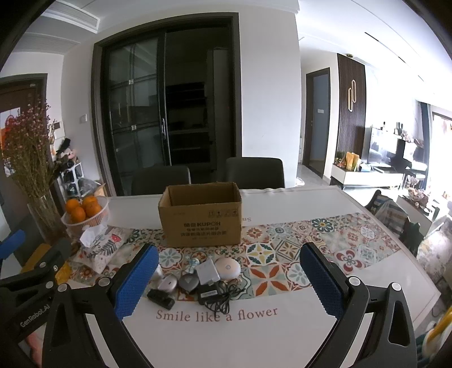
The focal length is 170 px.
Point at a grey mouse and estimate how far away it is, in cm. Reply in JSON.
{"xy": [168, 284], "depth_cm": 36.2}
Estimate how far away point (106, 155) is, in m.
1.575
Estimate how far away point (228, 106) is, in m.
1.617
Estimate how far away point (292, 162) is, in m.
1.710
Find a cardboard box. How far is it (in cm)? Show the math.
Position in the image: (198, 215)
Endpoints: (160, 217), (240, 212)
Apparent span = √((240 − 160)² + (217 − 212)²) = 80 px
Real span ≈ 22.5 cm
Depth = focal length × real span ÷ apparent span = 170 × 22.5 ÷ 80 = 47.8 cm
